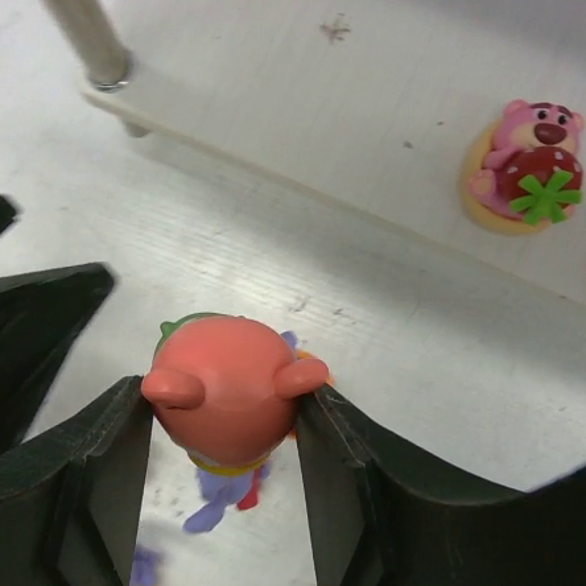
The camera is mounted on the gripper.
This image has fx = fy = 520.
In a Ken Burns effect going from the pink figurine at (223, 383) to the green flower at (543, 199), does the view drift left or right? Right.
If this photo were rotated 180 degrees, which side would the green flower at (543, 199) be on, right or left? Left.
If the only one of the green flower at (543, 199) and the pink figurine left unmoved is the one nearest the lens, is the pink figurine left unmoved? Yes.
